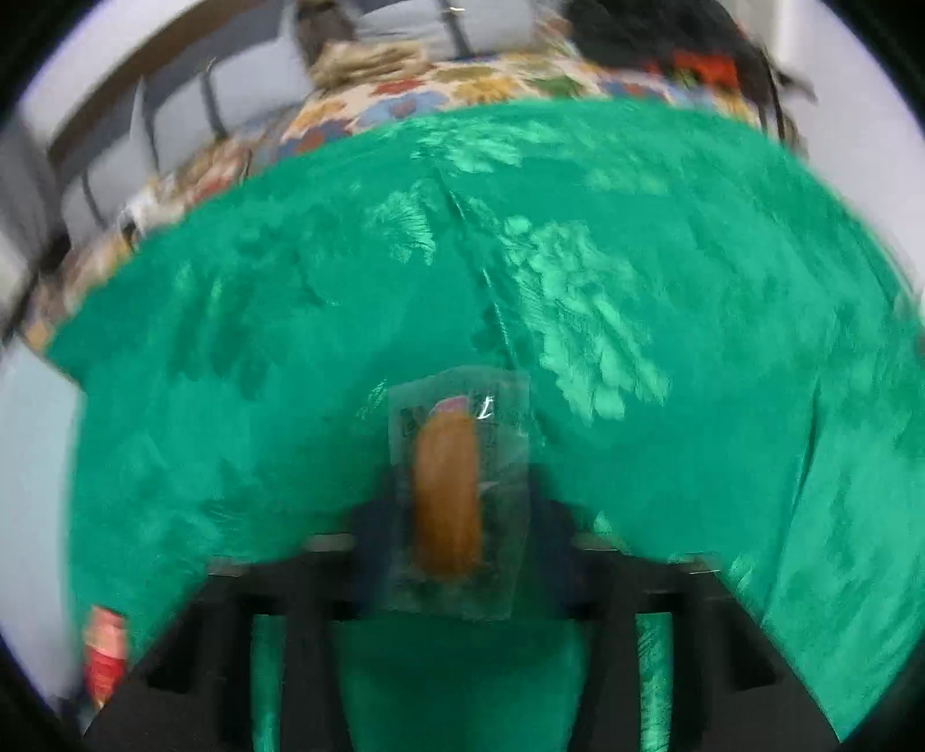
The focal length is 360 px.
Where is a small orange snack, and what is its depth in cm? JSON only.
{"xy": [448, 507], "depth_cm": 10.2}
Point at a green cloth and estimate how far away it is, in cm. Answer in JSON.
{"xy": [711, 332], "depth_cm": 14.1}
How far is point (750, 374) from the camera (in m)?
0.128
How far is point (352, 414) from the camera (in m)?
0.150
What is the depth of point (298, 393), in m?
0.159
